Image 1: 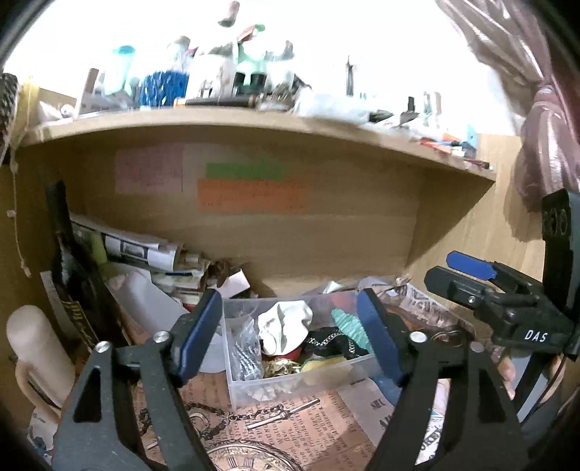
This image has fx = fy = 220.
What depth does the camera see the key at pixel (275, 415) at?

Roughly 217mm

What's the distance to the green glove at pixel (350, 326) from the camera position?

Roughly 322mm

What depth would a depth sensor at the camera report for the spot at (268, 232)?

Roughly 439mm

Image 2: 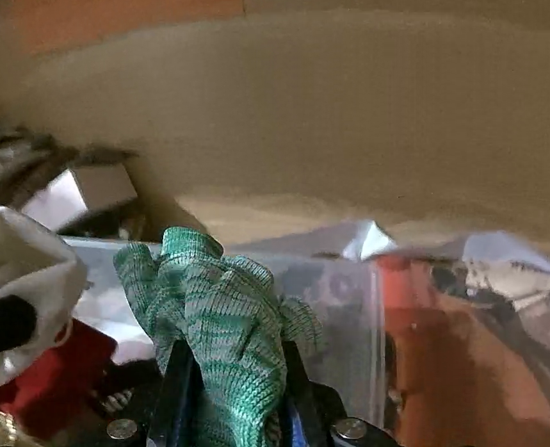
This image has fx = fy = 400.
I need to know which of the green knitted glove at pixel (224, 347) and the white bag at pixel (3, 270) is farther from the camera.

The white bag

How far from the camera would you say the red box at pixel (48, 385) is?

Roughly 157mm

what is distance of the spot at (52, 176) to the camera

Roughly 268mm

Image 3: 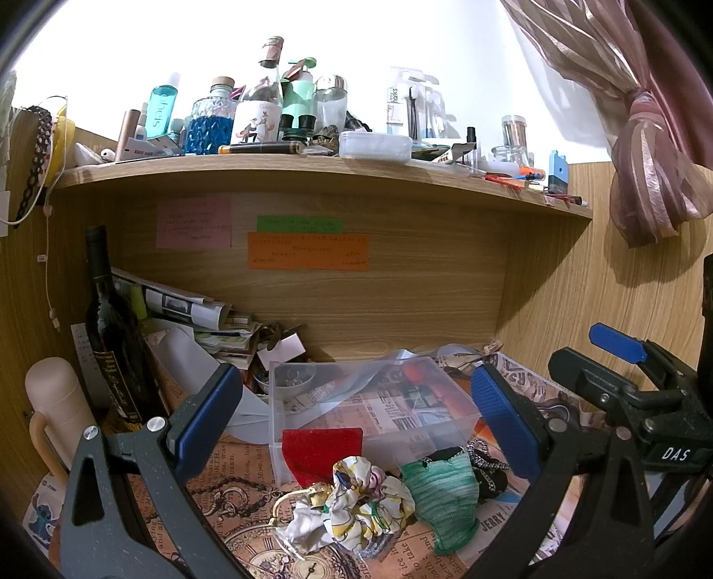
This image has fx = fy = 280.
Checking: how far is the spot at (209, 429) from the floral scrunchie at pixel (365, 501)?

Roughly 185mm

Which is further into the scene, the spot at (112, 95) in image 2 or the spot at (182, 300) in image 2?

The spot at (112, 95) in image 2

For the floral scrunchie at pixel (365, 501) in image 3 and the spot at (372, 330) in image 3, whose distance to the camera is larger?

The spot at (372, 330) in image 3

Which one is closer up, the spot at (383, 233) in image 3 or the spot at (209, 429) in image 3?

The spot at (209, 429) in image 3

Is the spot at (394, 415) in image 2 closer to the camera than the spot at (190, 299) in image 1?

Yes

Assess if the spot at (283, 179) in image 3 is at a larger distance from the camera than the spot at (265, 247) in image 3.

No

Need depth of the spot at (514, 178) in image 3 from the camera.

Roughly 277mm

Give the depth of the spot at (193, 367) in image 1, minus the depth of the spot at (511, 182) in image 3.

-204mm

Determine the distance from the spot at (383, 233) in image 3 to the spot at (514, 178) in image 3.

Roughly 247mm

